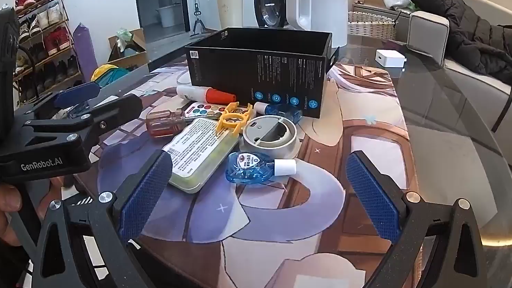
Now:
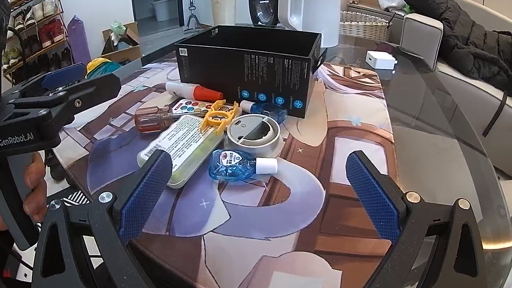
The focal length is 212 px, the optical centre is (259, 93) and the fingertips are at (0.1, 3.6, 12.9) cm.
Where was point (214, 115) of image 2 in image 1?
[228, 117]
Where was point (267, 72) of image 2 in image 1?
[281, 73]
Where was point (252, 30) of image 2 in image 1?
[263, 31]
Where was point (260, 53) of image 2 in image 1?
[274, 53]
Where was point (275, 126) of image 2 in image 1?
[291, 126]
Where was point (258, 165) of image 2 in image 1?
[276, 167]
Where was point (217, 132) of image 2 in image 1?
[232, 135]
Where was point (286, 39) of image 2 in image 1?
[298, 39]
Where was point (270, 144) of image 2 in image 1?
[287, 145]
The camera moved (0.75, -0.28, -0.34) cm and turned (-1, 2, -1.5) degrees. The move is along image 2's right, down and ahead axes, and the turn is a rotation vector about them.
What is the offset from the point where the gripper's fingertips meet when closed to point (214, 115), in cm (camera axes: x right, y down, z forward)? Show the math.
Same point in image 1: (228, 117)
Lens distortion: small
Corrected for the turn = (228, 117) rotated by (1, -2, 1.5) degrees = (220, 112)
Shift in x = 220 - 214 = 6 px, too small to triangulate
Estimated depth ≈ 21.4 cm
Right of the camera ≈ -4.7 cm
Down from the camera ≈ 2.2 cm
From the fingertips = (right, down, depth) - fingertips = (-4.7, 2.2, 21.4) - (0.1, 3.6, 12.9) = (-4.8, -1.4, 8.5) cm
Between the fingers? no
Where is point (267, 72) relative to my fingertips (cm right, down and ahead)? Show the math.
Same point in image 1: (281, 73)
Lens distortion: small
Corrected for the turn = (281, 73) rotated by (1, -2, 1.5) degrees = (274, 70)
Shift in x = 274 - 267 = 7 px, too small to triangulate
Estimated depth ≈ 22.9 cm
Right of the camera = (x - centre x) * depth / focal length = (267 - 259) * 22.9 / 212 = 0.9 cm
Down from the camera = (y - centre y) * depth / focal length = (72 - 93) * 22.9 / 212 = -2.3 cm
From the fingertips = (right, down, depth) - fingertips = (0.9, -2.3, 22.9) - (0.1, 3.6, 12.9) = (0.8, -5.9, 10.0) cm
Between the fingers? no
